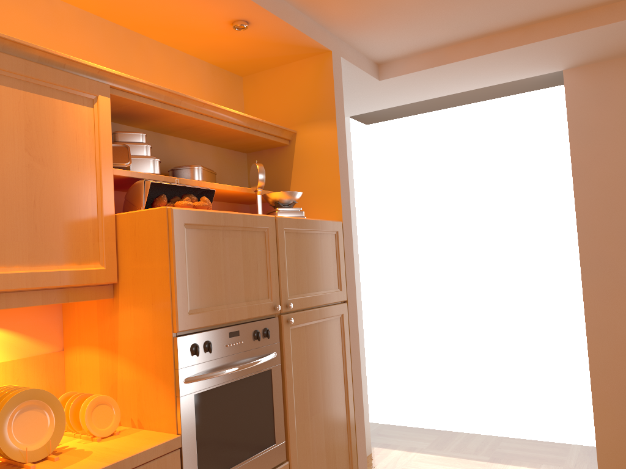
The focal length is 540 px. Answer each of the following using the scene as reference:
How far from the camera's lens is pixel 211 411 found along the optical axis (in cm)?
188

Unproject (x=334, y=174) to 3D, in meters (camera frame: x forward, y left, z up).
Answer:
(2.84, -0.11, 0.32)

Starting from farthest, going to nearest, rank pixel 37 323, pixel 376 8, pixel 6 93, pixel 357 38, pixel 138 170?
pixel 357 38, pixel 376 8, pixel 138 170, pixel 37 323, pixel 6 93

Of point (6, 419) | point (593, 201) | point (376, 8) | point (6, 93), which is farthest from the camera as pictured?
point (593, 201)

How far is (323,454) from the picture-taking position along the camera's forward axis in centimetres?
248

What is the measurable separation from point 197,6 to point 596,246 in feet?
8.61

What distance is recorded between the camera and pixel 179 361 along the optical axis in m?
1.76

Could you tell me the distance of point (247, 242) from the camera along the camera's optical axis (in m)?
2.13

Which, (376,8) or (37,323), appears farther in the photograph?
(376,8)

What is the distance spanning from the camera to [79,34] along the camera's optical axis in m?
2.24

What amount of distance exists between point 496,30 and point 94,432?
108 inches

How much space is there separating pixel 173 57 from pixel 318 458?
205 cm

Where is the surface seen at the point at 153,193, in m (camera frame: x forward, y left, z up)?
(2.10, 0.62, 0.16)

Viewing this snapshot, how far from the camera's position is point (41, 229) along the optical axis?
1689 mm

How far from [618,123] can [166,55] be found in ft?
8.56

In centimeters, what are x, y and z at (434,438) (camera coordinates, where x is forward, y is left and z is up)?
(445, -100, -168)

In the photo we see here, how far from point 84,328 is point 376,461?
2740mm

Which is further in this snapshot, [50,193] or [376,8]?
[376,8]

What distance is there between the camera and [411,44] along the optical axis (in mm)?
3090

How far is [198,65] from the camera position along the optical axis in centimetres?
285

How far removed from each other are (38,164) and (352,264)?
1.63 m

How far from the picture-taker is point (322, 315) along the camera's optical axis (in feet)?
8.40

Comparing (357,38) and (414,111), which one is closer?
(357,38)
